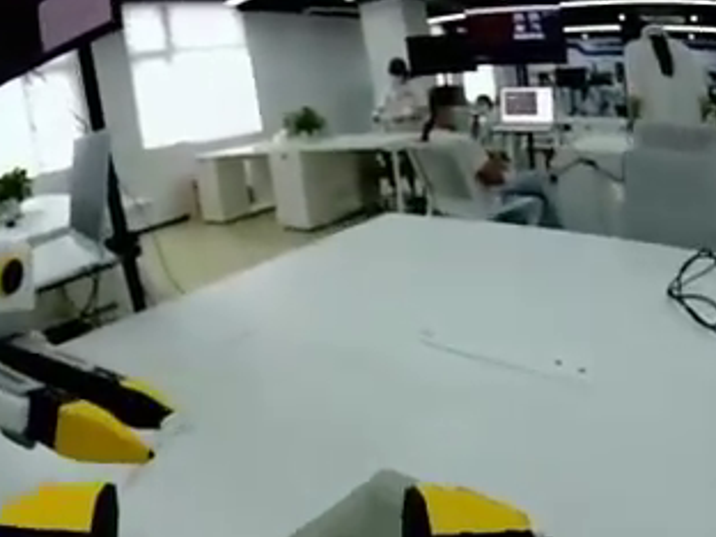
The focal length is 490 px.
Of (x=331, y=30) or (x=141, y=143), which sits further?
(x=331, y=30)

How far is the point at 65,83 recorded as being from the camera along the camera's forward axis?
410.4cm

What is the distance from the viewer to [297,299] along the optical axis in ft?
2.768

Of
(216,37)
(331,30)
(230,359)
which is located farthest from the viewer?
(331,30)

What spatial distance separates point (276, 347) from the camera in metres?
0.681

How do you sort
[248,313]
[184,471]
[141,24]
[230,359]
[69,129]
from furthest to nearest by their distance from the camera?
[141,24] → [69,129] → [248,313] → [230,359] → [184,471]

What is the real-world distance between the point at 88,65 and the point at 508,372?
3.182 ft

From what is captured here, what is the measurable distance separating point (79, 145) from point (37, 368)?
879mm

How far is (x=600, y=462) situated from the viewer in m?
0.395

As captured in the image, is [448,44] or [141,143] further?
[141,143]

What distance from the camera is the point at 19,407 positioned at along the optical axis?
188 mm

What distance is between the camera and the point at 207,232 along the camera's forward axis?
466.8 centimetres

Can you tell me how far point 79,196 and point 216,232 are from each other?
3762 mm

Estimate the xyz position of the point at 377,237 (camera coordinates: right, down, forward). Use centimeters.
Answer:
(4.8, -7.5, 118.3)

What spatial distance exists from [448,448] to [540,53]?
2.646 meters

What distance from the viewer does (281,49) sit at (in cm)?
594.9

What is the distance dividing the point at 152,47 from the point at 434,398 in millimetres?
5538

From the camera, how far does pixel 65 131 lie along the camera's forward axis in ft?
13.627

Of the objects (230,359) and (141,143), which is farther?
(141,143)

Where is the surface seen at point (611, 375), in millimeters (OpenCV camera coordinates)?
(316, 125, 527)

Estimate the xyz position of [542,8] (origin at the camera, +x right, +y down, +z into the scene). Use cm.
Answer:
(112.5, -145.5, 235.7)

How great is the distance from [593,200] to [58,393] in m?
2.474

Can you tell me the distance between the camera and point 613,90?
224.96 inches
